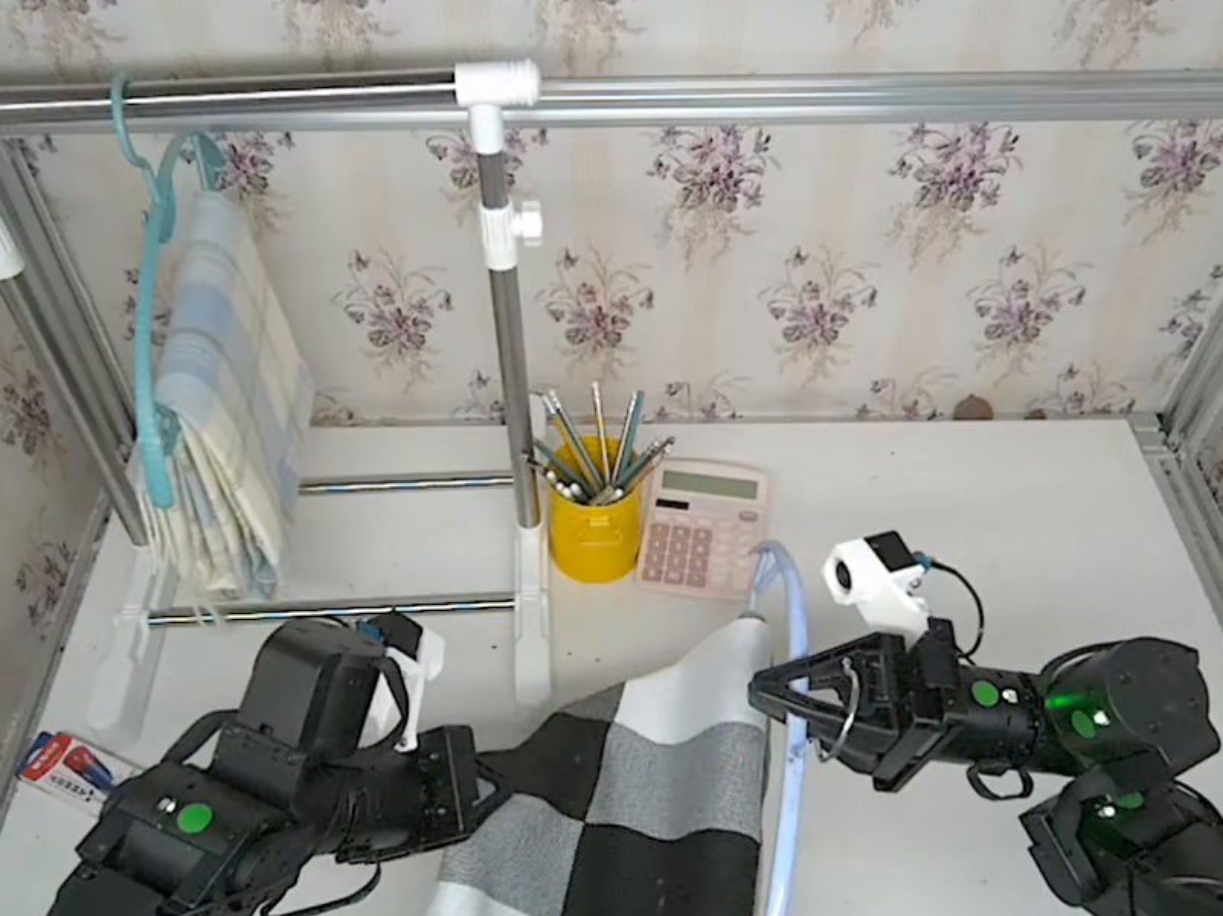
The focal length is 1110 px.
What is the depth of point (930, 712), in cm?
58.3
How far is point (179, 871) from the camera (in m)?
0.496
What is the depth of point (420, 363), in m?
1.216
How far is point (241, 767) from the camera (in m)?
0.564
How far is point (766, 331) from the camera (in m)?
1.191
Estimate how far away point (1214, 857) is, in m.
0.573
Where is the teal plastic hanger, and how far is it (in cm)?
(165, 425), 77.5 cm
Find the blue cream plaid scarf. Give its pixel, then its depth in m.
(237, 410), 0.849 m
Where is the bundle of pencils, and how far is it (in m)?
(597, 462), 1.069 m
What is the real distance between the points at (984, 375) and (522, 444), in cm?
56.3
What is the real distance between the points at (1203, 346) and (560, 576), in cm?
73.5
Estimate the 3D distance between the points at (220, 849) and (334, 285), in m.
0.766
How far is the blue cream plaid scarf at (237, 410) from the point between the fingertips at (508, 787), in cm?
35.6
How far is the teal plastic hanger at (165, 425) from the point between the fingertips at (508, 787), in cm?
34.5
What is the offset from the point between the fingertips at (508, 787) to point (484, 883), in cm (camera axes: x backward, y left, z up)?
5.0, 1.0, -4.8
